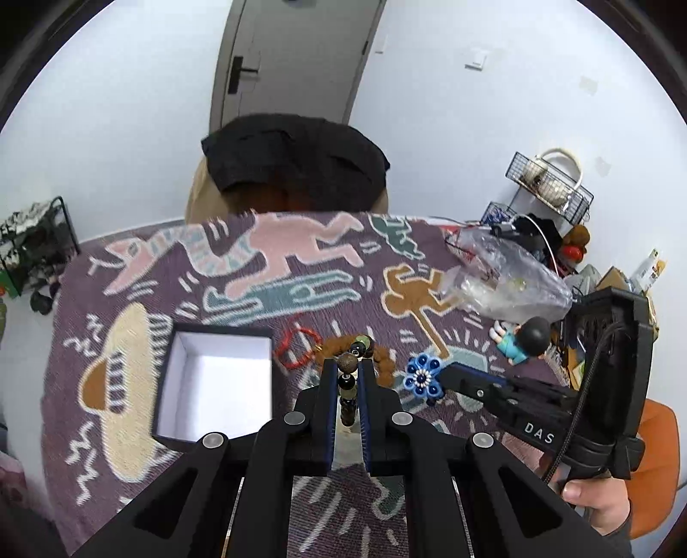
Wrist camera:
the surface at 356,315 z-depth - 36 centimeters
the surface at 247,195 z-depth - 55 centimeters
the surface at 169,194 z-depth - 128 centimeters
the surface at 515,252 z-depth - 44 centimeters
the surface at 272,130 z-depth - 51 centimeters
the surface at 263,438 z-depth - 7 centimeters
